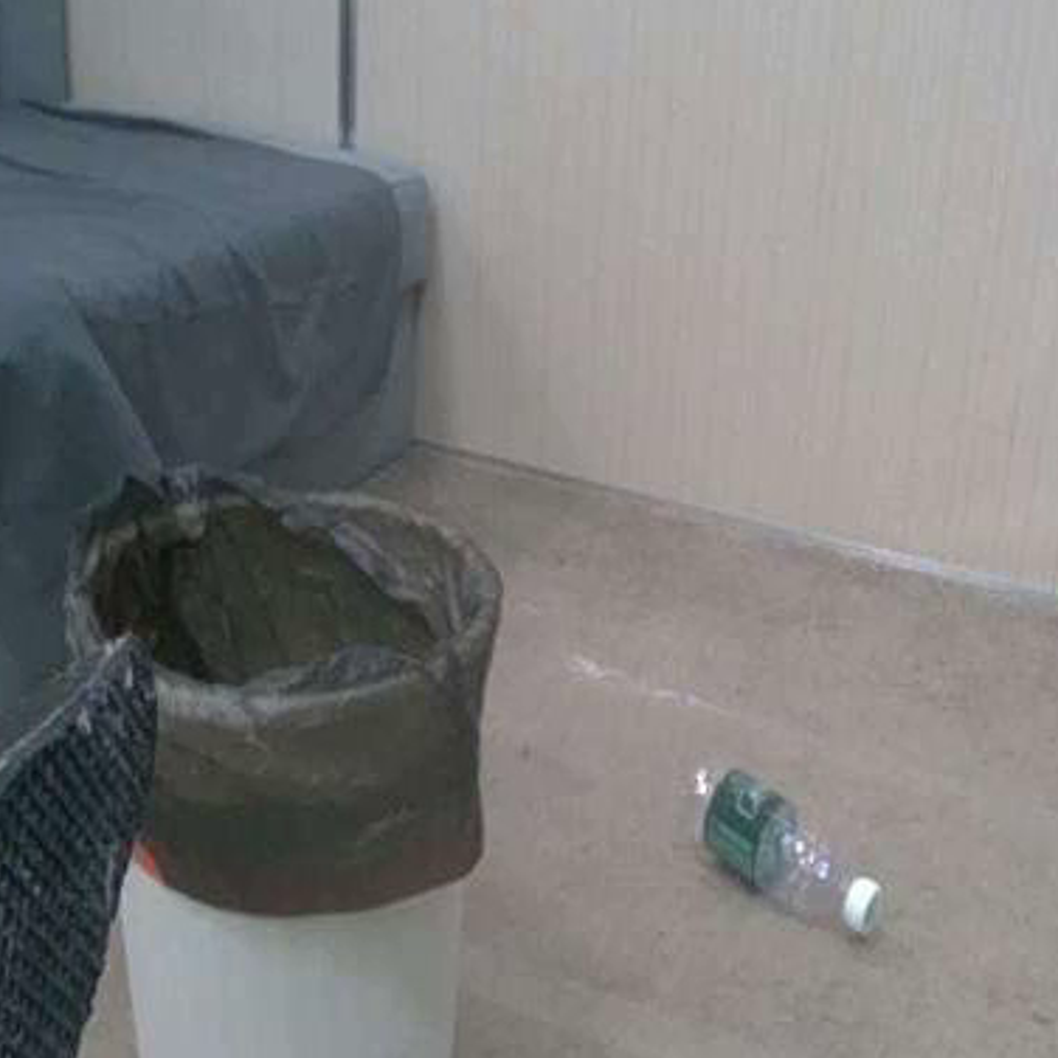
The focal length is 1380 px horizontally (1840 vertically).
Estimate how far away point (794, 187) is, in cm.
161.2
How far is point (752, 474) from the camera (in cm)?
172.9
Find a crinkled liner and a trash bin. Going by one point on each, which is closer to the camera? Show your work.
Crinkled liner: pixel (384, 685), depth ≈ 71.6 cm
Trash bin: pixel (291, 578), depth ≈ 89.7 cm
Compare the depths: 71.6 < 89.7
Closer: crinkled liner
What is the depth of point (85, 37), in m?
1.890
